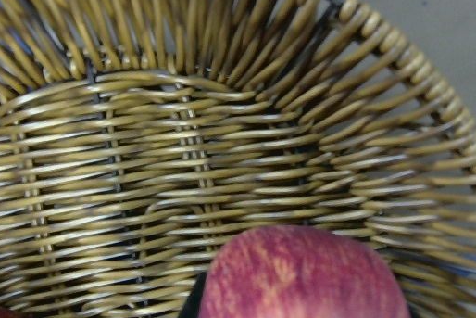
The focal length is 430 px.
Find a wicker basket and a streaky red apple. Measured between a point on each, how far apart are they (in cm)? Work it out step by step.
Wicker basket: at (165, 93), depth ≈ 14.6 cm
Streaky red apple: at (300, 301), depth ≈ 10.2 cm
Gap across the image ≈ 6.9 cm
Depth gap = 14.6 - 10.2 = 4.4 cm
Total distance = √(gap across the image² + depth gap²) = √(6.9² + 4.4²) = 8.2 cm
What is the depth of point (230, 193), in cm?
15.6
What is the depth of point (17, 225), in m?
0.157
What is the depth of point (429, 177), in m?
0.133
